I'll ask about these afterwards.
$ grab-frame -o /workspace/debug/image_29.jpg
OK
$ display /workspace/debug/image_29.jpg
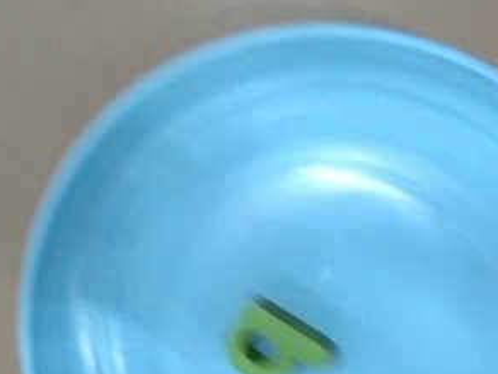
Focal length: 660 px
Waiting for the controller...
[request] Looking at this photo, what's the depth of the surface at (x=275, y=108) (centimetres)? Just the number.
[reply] 20.2
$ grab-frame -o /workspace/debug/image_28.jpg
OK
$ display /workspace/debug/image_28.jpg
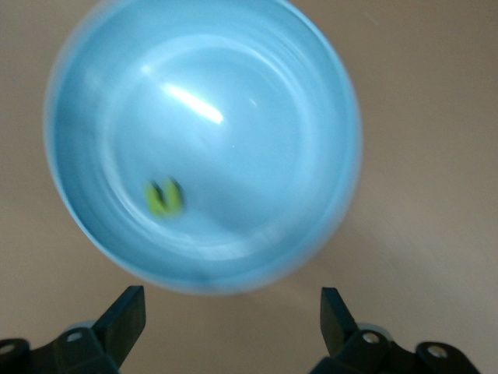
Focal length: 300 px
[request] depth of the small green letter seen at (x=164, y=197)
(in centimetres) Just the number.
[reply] 21.8
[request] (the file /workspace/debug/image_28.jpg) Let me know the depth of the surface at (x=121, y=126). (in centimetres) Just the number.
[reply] 21.1
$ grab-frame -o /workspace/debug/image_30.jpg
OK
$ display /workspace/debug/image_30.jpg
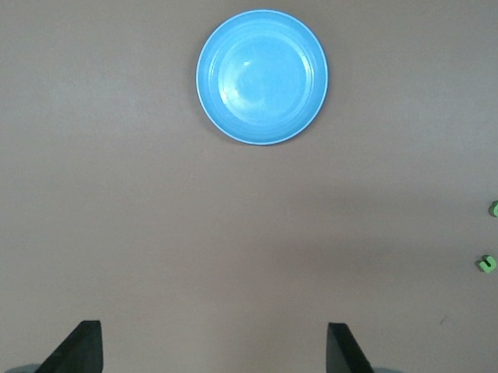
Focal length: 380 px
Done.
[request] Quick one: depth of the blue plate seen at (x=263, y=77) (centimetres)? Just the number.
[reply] 60.6
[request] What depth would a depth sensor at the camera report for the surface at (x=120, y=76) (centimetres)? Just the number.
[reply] 60.6
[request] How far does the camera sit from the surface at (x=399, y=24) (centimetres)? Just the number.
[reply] 60.6
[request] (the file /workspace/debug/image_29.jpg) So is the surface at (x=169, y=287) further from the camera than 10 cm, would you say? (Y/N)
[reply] Y
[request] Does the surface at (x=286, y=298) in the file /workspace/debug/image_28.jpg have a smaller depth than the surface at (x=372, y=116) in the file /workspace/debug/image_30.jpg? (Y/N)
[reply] Y
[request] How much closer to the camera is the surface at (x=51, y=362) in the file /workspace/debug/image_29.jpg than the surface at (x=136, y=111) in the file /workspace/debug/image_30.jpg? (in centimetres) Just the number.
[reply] 38.7
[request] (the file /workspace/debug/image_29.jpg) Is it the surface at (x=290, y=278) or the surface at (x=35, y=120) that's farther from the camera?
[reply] surface at (x=35, y=120)
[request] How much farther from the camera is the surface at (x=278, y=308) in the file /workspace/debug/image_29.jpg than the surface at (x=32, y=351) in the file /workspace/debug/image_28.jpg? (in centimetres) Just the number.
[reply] 11.1
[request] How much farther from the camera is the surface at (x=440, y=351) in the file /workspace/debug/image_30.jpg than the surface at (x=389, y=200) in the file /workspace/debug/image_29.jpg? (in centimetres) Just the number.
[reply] 47.2
